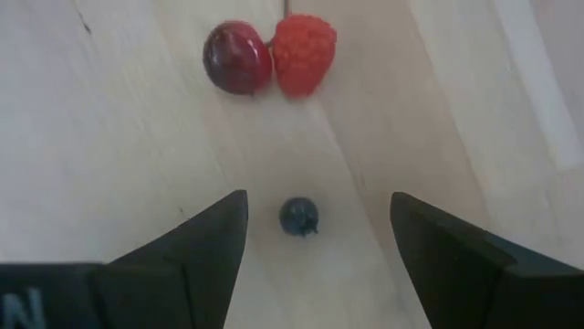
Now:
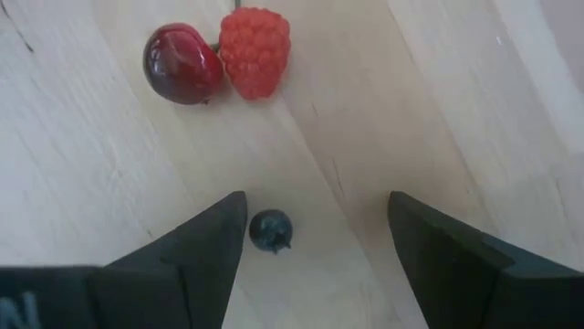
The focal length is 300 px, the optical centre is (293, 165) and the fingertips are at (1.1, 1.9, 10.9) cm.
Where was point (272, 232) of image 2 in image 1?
[302, 217]
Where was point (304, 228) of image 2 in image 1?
[329, 216]
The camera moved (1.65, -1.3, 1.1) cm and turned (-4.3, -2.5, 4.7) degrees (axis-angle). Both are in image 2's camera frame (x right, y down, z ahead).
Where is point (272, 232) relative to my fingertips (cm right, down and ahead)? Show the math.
In image 1: (302, 217)
Lens distortion: small
With the camera's turn undone = (302, 217) rotated by (4.3, 2.5, -4.7) degrees = (318, 193)
Parallax in x = 318 - 272 = 46 px
Pixels from centre = 318 - 293 = 25 px
Depth = (focal length × move right - pixels from centre × move ahead) / parallax = (300 × 1.65 - 25 × 1.1) / 46 = (495 - 27.5) / 46 = 467.5 / 46 = 10.2 cm
Right of the camera = (x - centre x) × depth / focal length = (272 - 293) × 10.2 / 300 = -0.7 cm
Down from the camera = (y - centre y) × depth / focal length = (232 - 165) × 10.2 / 300 = 2.3 cm
From the fingertips = (right, down, depth) - fingertips = (-0.7, 2.3, 10.2) - (1.1, 1.9, 10.9) = (-1.8, 0.4, -0.7) cm
Is that point where the fingertips would close? yes
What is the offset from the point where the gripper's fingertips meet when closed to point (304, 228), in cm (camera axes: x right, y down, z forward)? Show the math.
In image 1: (329, 216)
Lens distortion: small
With the camera's turn undone = (329, 216) rotated by (4.3, 2.5, -4.7) degrees = (345, 190)
Parallax in x = 345 - 304 = 41 px
Pixels from centre = 345 - 293 = 52 px
Depth = (focal length × move right - pixels from centre × move ahead) / parallax = (300 × 1.65 - 52 × 1.1) / 41 = (495 - 57.2) / 41 = 437.8 / 41 = 10.7 cm
Right of the camera = (x - centre x) × depth / focal length = (304 - 293) × 10.7 / 300 = 0.4 cm
Down from the camera = (y - centre y) × depth / focal length = (228 - 165) × 10.7 / 300 = 2.2 cm
From the fingertips = (right, down, depth) - fingertips = (0.4, 2.2, 10.7) - (1.1, 1.9, 10.9) = (-0.7, 0.3, -0.2) cm
Is that point where the fingertips would close? yes
